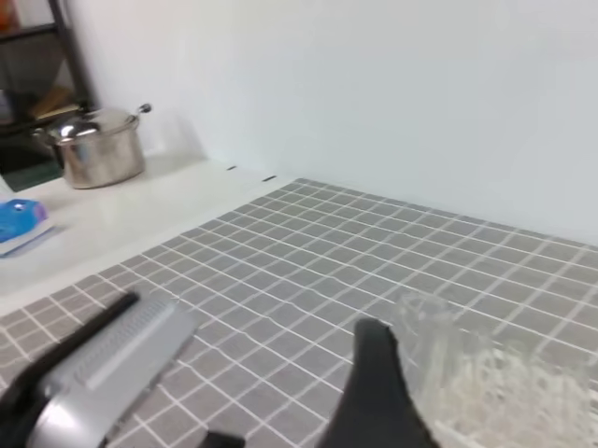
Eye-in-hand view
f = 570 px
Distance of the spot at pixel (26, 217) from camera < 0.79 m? No.
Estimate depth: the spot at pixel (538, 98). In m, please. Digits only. 0.727
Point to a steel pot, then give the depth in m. (94, 150), 1.304 m
